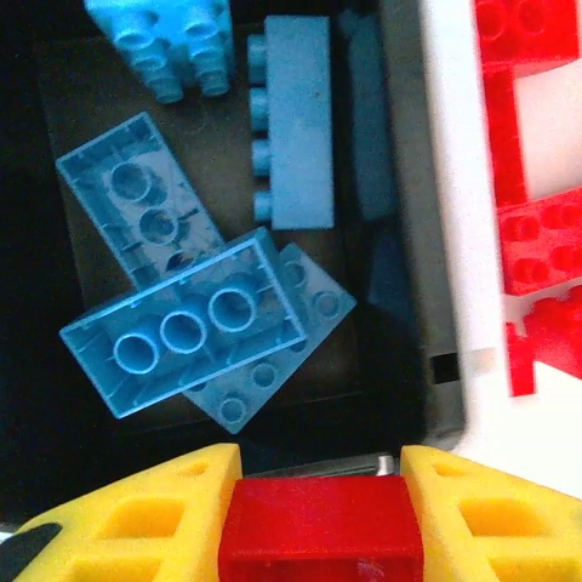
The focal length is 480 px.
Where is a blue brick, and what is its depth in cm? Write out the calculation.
Location: (221, 315)
Opposite edges: (91, 378), (285, 282)
Apparent size = √((285 - 91)² + (378 - 282)²) = 216 px
Actual size ≈ 6.3 cm
Distance = focal length · actual size / apparent size = 480 · 6.3 / 216 = 14.0 cm
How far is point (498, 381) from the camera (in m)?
0.11
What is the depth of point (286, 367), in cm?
16.6
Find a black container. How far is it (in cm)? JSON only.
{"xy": [29, 439], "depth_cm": 13.3}
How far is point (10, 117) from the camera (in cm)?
14.4
